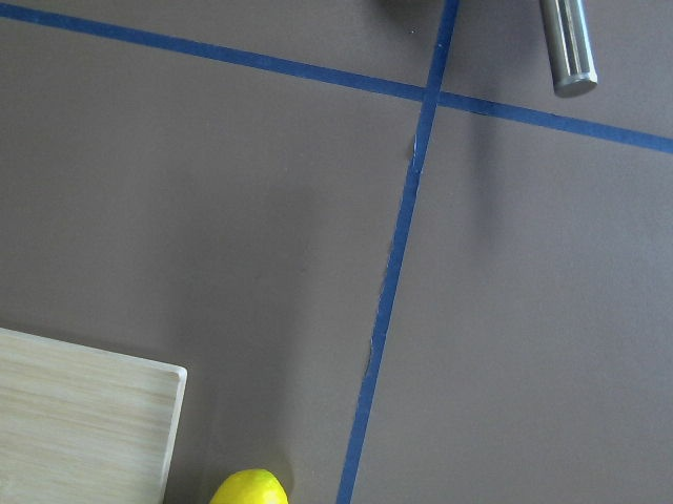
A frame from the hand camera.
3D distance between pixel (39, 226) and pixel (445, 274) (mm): 296
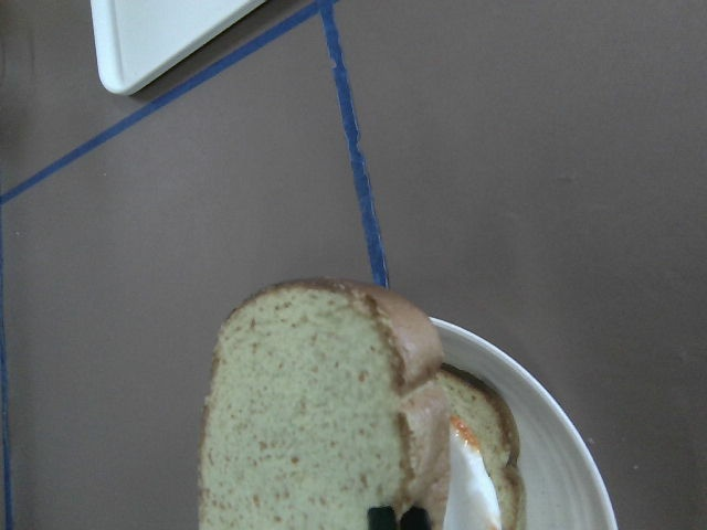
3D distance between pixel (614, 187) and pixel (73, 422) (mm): 434
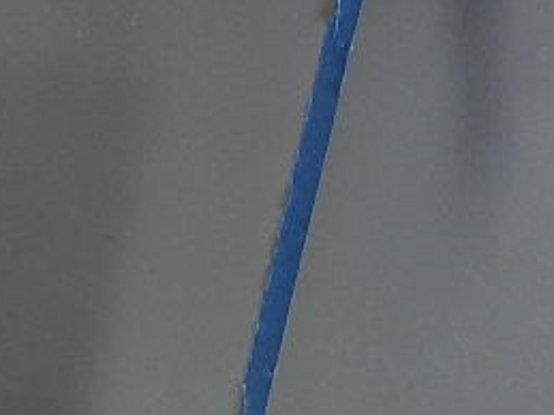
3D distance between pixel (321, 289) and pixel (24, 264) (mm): 106
